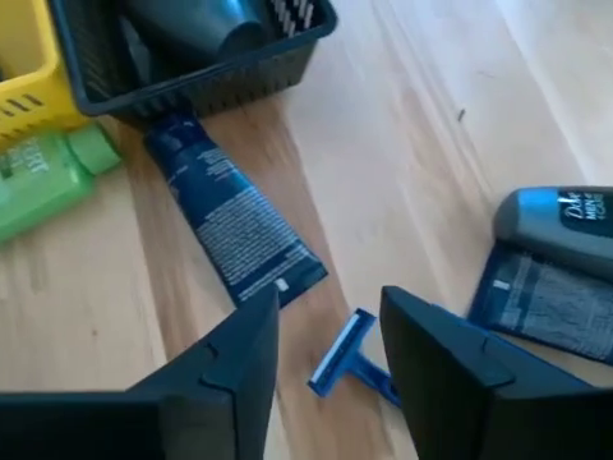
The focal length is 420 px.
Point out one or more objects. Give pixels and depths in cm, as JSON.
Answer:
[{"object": "dark blue flat tube", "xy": [231, 211], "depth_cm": 18.6}, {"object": "blue disposable razor", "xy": [342, 355], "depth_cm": 17.8}, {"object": "small bright green bottle", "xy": [1, 187], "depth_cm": 18.3}]

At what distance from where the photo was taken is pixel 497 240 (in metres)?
0.20

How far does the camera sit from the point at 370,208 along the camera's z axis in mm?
206

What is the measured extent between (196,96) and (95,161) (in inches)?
2.37

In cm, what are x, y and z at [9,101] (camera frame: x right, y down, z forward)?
(-12.6, -5.5, 17.1)

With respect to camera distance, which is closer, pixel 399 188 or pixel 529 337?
pixel 529 337

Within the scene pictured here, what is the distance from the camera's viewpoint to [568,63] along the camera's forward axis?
8.91 inches

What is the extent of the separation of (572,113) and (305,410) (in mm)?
203

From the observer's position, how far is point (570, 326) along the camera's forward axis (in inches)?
6.97

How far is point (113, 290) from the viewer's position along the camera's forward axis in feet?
0.64

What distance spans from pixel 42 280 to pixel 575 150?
0.28 m

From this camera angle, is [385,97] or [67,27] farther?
[385,97]

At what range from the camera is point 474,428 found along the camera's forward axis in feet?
0.20

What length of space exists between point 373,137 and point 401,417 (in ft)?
0.44

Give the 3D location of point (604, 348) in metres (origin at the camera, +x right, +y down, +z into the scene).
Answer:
(0.123, 0.049, 0.172)

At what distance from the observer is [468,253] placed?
201 mm

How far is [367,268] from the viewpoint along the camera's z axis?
19.9 centimetres

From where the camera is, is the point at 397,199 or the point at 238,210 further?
the point at 397,199
